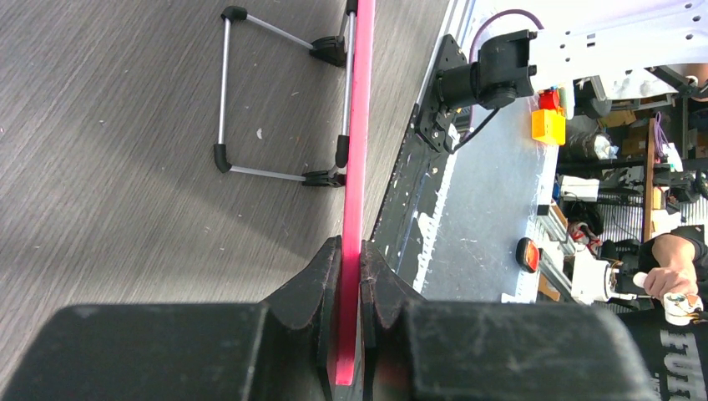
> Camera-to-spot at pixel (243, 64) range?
about 34.3cm
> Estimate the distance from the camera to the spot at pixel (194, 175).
about 31.0cm
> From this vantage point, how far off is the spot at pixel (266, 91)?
about 36.1cm
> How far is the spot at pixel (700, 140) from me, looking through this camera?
about 271.0cm
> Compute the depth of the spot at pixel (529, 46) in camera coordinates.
about 45.1cm
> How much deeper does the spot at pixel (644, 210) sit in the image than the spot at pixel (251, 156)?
about 195.6cm
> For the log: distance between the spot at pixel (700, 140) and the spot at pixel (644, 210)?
about 100.2cm
